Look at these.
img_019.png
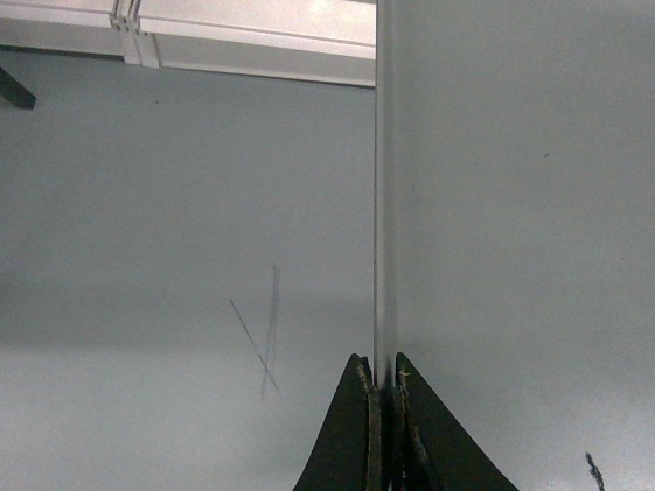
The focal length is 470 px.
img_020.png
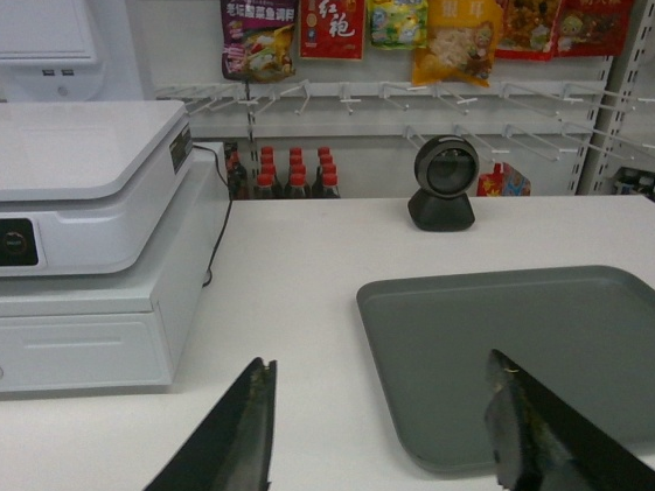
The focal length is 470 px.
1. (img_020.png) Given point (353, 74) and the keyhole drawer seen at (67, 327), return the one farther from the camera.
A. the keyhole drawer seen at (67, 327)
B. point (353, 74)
B
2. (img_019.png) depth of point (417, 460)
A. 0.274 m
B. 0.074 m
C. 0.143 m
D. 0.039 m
B
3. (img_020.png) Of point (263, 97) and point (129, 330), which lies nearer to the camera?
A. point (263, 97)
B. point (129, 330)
B
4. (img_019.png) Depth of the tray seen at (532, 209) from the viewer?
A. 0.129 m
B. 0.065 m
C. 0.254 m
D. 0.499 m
A
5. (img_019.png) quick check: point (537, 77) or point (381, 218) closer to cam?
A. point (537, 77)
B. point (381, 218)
B
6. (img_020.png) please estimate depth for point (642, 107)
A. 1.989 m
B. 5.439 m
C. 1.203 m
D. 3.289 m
C
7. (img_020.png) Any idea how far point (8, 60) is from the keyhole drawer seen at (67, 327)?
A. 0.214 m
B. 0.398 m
B
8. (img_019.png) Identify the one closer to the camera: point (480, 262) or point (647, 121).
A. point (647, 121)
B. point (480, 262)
B
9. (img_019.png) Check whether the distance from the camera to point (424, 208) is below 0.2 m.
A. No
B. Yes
B
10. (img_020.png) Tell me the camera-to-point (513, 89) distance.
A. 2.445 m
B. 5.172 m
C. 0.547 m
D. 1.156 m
D
